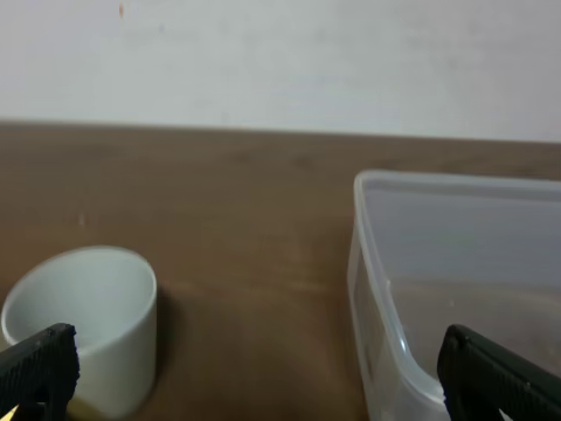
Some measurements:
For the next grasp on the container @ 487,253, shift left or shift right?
right
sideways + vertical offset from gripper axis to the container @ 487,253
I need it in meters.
0.20 m to the right, then 0.10 m down
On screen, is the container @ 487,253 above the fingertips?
yes
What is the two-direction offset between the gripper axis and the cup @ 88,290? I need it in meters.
0.11 m to the left, then 0.08 m down
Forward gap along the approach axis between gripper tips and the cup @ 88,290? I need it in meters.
roughly 0.13 m
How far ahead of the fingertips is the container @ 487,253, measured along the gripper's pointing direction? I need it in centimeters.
roughly 20 cm
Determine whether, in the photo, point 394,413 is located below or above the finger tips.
below
